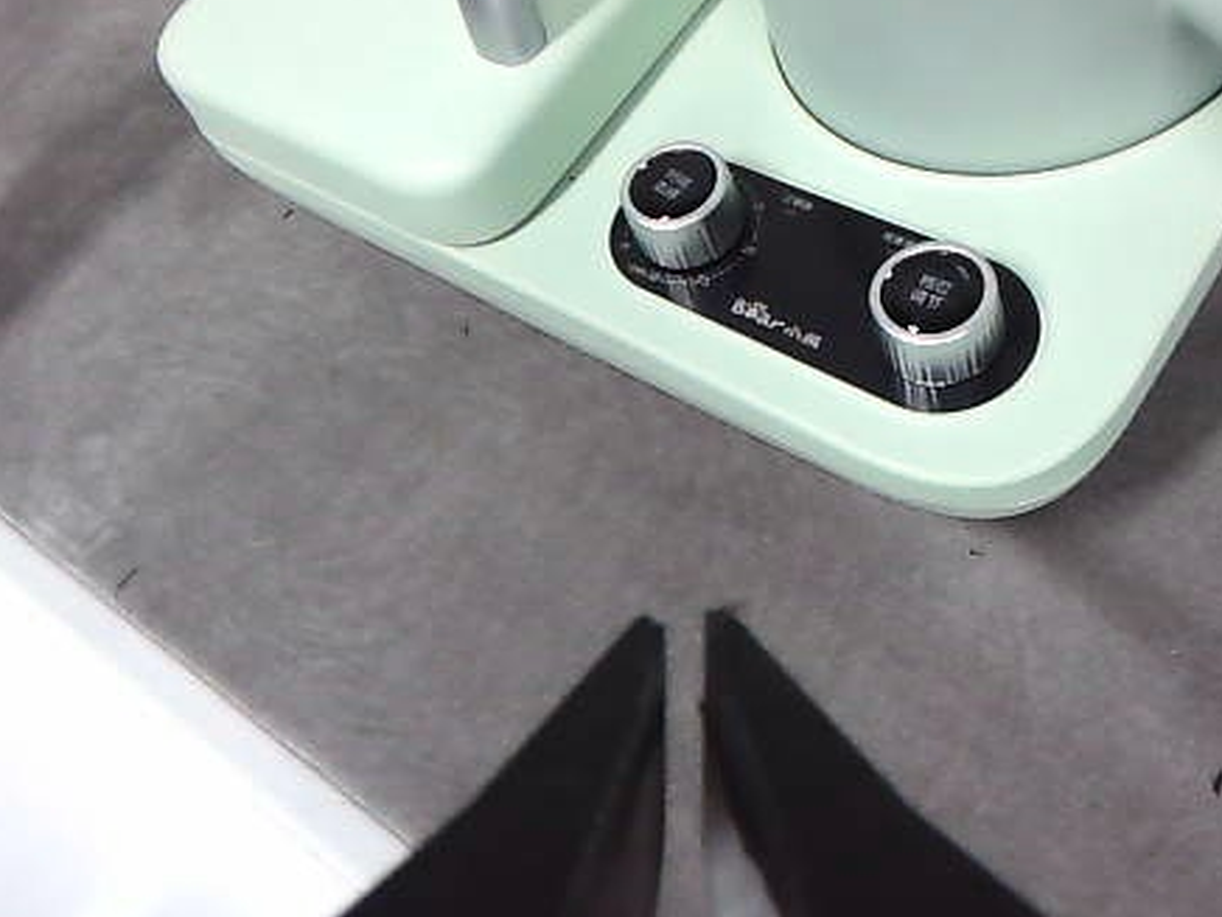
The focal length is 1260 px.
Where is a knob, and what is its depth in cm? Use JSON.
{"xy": [931, 301], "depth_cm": 32.3}
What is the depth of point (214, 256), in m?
0.513
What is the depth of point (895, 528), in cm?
37.2
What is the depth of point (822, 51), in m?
0.352
